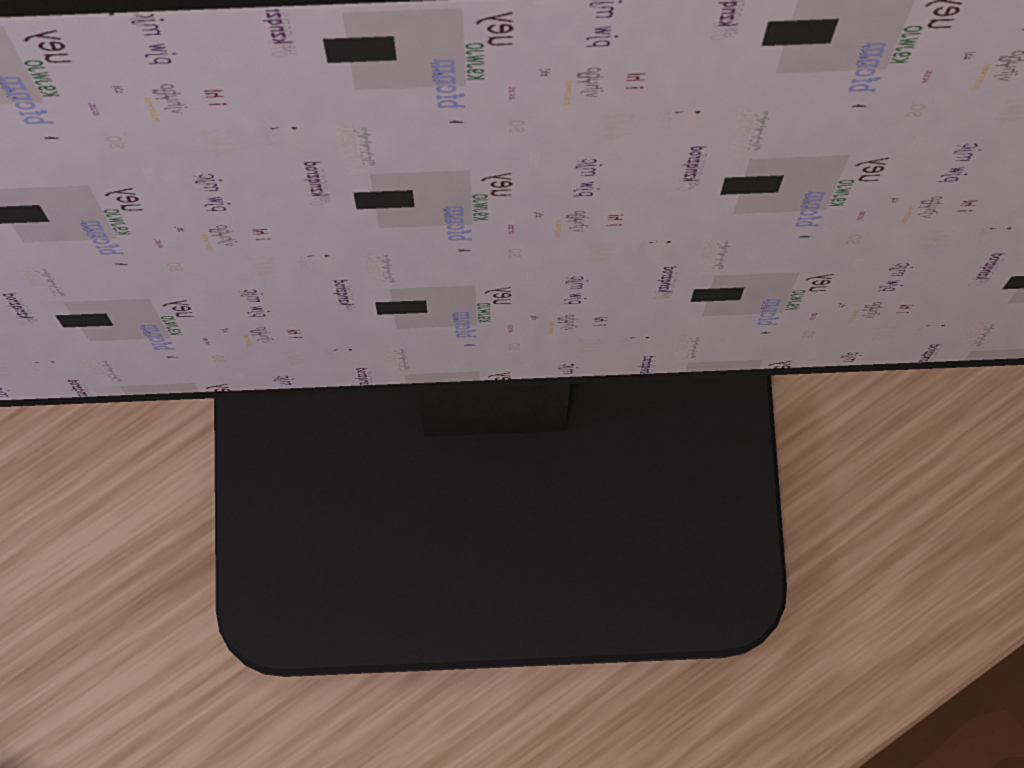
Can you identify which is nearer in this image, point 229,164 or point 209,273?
point 229,164

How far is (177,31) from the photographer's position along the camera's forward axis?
452mm

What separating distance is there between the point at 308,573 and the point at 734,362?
20.5 centimetres

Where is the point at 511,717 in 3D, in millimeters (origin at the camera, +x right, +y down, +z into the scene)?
(0, 128, 830)

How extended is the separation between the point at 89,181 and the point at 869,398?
0.41 m

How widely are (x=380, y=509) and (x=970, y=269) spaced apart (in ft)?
0.95

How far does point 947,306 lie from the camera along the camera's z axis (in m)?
0.67

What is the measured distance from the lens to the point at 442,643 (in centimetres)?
82.7

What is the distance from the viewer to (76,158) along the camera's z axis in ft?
1.70

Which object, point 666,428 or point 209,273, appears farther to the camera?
point 666,428

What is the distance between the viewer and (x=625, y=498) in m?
0.84

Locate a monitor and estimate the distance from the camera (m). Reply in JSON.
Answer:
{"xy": [500, 266], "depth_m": 0.613}

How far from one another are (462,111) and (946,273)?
198 mm

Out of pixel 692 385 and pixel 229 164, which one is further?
pixel 692 385

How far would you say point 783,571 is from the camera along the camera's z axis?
2.742 feet

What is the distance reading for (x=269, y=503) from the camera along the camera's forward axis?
841 millimetres

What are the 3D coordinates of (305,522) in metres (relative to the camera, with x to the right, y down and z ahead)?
(-0.080, 0.054, 0.839)

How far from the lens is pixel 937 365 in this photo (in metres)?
0.74
